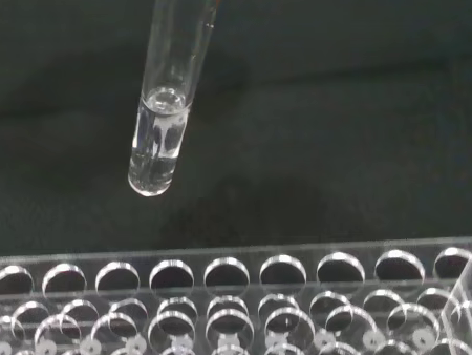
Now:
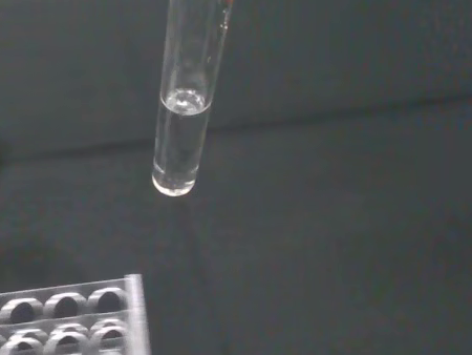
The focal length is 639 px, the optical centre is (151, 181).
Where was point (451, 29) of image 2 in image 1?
out of view
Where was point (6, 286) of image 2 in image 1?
[269, 232]
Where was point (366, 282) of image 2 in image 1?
out of view
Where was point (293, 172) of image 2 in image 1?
out of view
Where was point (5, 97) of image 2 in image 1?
[236, 11]
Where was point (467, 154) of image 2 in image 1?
out of view
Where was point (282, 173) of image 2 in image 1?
out of view
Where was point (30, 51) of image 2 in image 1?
out of view
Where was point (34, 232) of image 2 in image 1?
[293, 170]
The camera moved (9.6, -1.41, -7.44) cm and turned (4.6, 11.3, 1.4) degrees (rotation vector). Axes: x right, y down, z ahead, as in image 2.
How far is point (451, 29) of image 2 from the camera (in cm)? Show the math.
In image 1: out of view, so can't triangulate
Depth ≈ 67.1 cm
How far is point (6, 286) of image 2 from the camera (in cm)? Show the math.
In image 1: (269, 232)
Lens distortion: small
With the camera's turn undone = (269, 232) rotated by (-4.6, -11.3, -1.4) degrees = (144, 282)
Disparity in x = 144 - 6 = 138 px
Pixels from centre = 144 - 151 = -7 px
Depth = (focal length · move right - pixels from centre · move ahead) / disparity = (639 · 9.6 - (-7) · (-7.44)) / 138 = (6134.4 - 52.08) / 138 = 6082.32 / 138 = 44.1 cm
